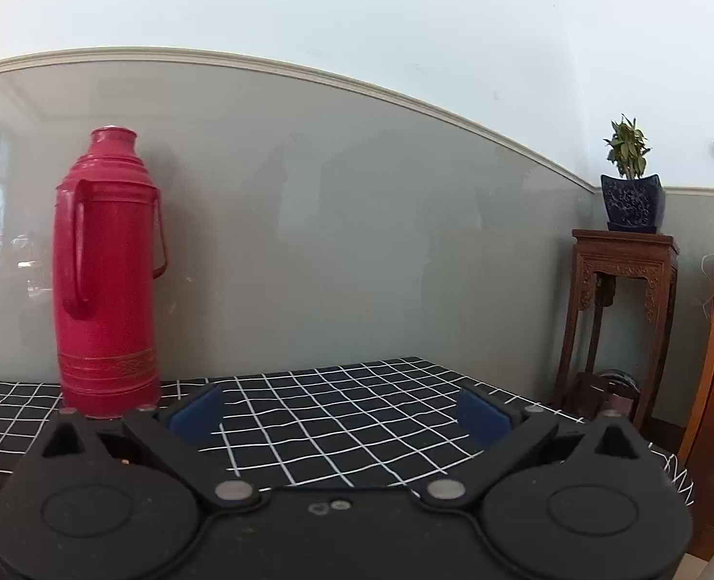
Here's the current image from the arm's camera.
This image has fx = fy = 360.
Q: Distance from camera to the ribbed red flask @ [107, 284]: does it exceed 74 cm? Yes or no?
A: No.
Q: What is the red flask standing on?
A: A table with a dark, white-lined cloth
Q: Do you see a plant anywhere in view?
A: Yes, there is a leafy plant in a pot on the right.
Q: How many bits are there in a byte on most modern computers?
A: Eight bits
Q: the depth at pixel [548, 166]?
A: 95.0 cm.
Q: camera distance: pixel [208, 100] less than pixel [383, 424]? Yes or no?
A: No.
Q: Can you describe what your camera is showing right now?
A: My open gripper is in front of a table with a dark cloth patterned with white lines, with a tall red flask on the left and a potted plant on a wooden stand on the right.
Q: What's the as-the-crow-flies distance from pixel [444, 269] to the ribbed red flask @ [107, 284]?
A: 63.1 cm.
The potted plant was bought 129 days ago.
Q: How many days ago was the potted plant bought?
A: 129 days ago
